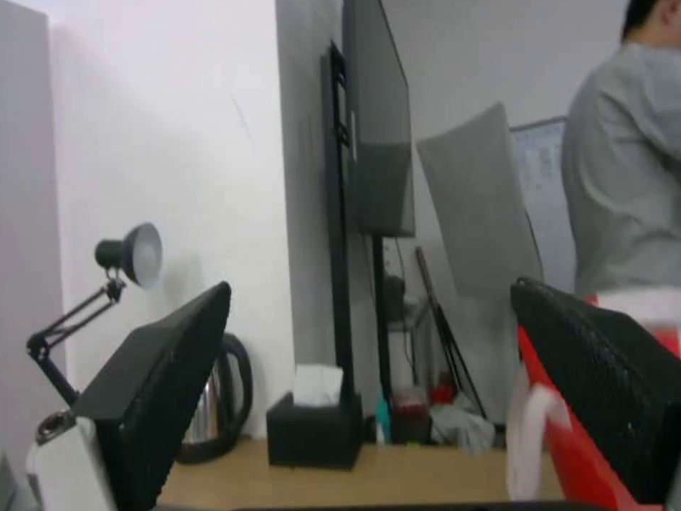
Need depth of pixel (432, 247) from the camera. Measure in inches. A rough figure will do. 122 inches
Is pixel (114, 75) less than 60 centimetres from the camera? No
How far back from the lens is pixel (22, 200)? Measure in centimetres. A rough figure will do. 112 centimetres
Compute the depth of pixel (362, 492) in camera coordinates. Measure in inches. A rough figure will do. 27 inches
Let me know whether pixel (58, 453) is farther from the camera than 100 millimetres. No
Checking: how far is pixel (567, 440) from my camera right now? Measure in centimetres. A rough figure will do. 32 centimetres
